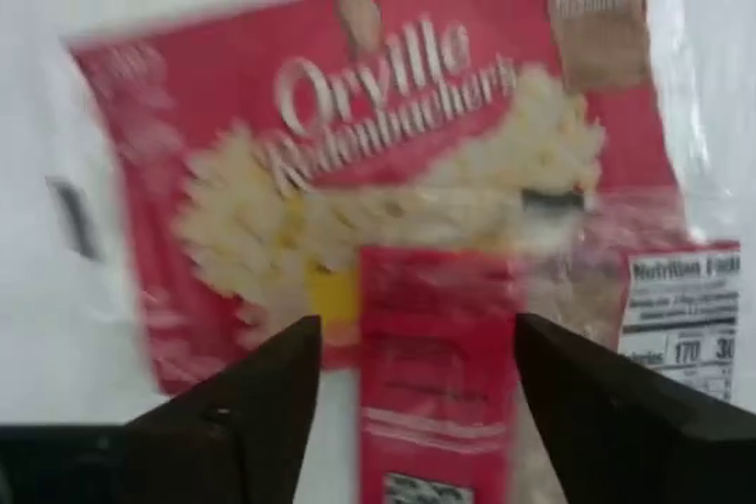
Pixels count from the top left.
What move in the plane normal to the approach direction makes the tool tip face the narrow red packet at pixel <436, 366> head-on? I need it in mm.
5 millimeters right, then 9 millimeters down
